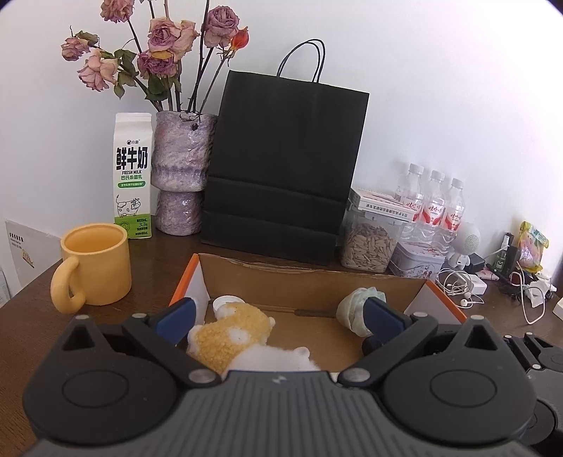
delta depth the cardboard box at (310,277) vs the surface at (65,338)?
around 25.7 cm

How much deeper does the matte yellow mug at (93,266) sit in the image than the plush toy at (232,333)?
around 3.7 cm

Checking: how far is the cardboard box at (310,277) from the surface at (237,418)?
around 27.9 cm

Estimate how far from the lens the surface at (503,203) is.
around 54.0 cm

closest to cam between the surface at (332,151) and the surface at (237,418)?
the surface at (237,418)

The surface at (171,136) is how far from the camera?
around 41.0 cm

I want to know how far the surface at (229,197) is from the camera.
around 46.2 cm

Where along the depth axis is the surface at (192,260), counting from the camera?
around 28.1 cm

